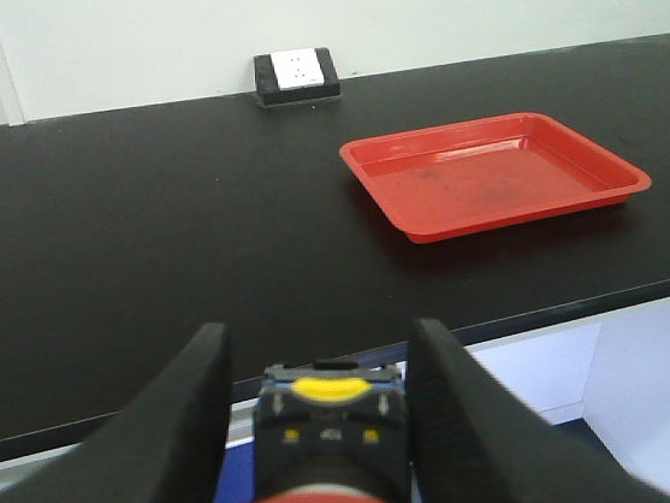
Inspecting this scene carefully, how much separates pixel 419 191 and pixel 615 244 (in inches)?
9.43

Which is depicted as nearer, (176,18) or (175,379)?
(175,379)

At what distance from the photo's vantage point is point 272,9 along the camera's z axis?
1.08 m

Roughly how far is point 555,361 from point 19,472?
106.6 cm

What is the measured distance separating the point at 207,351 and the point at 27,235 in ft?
2.40

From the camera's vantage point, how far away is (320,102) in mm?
1079

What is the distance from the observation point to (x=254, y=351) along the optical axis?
0.56m

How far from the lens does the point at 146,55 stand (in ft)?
3.48

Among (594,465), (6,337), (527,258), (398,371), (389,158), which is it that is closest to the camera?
(594,465)

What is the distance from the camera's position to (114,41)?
103.2 centimetres

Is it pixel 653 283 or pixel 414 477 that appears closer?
pixel 414 477

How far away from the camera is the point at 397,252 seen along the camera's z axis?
674 millimetres

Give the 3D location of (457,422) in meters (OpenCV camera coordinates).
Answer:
(0.018, 0.025, 0.090)

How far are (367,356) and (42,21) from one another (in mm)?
839

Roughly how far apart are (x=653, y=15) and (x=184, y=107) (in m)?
1.05

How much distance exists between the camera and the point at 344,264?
0.66 m

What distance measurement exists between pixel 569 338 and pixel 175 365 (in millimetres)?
1316

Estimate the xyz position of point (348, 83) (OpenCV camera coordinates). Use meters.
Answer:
(0.027, -0.334, 1.165)

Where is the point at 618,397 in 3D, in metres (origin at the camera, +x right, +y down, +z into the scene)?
(0.579, 0.297, 1.256)

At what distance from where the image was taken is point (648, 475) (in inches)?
48.17

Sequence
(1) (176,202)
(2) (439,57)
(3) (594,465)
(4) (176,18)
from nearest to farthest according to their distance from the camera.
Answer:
(3) (594,465) → (1) (176,202) → (4) (176,18) → (2) (439,57)

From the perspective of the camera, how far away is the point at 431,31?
3.911ft

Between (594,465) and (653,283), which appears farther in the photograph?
(653,283)
